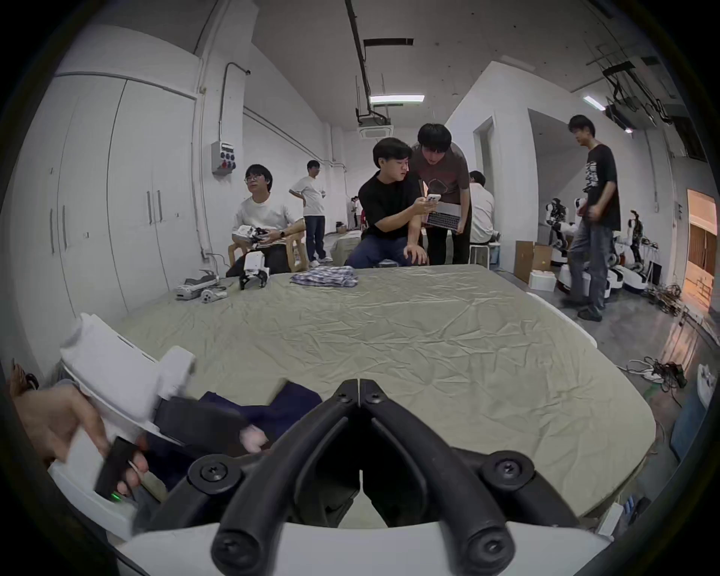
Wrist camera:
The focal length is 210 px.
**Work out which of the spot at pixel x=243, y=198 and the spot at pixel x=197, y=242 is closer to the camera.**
The spot at pixel x=197, y=242

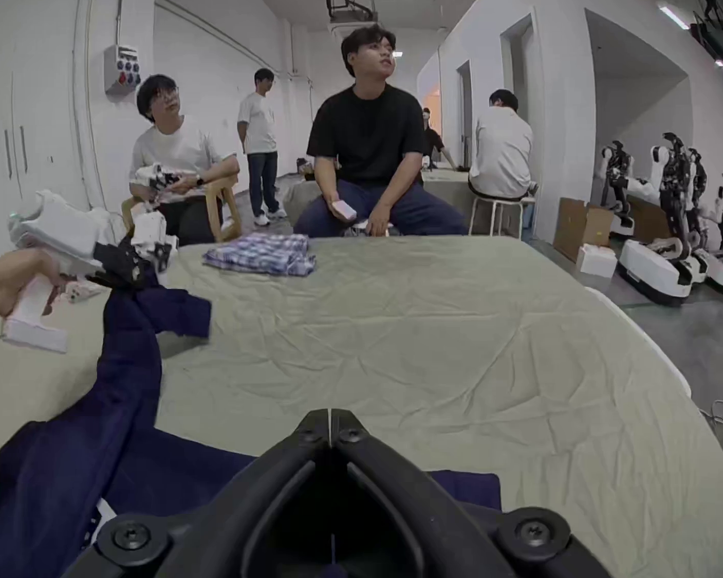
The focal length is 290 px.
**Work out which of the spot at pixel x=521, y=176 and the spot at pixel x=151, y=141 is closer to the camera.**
The spot at pixel x=151, y=141

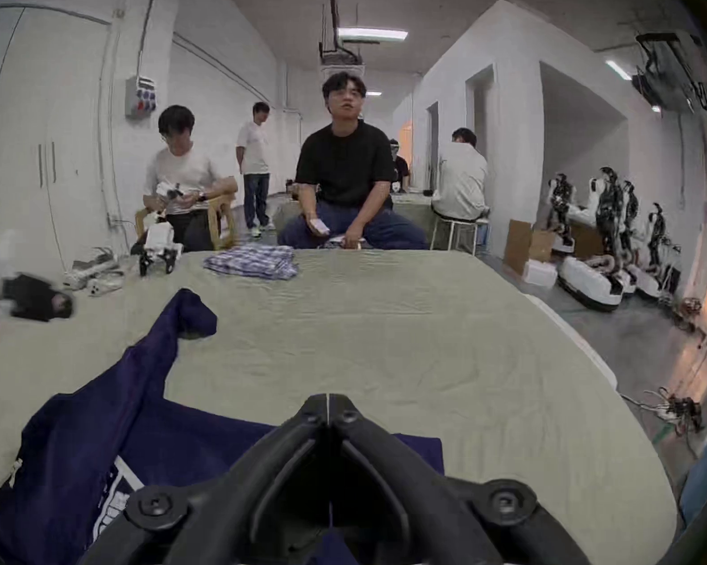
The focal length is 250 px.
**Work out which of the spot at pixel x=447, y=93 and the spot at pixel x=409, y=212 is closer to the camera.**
The spot at pixel x=409, y=212

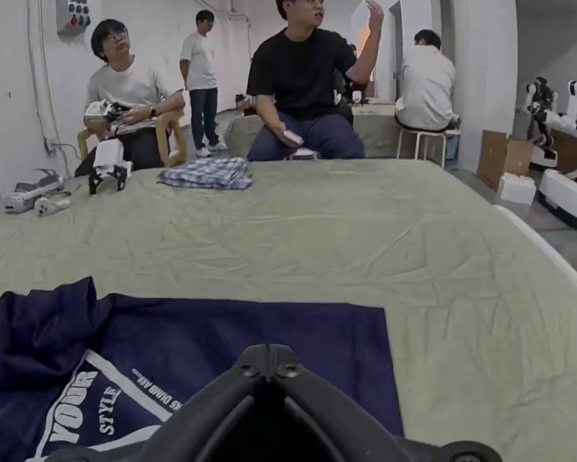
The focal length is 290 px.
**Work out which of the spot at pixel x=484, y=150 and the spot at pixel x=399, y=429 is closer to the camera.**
The spot at pixel x=399, y=429

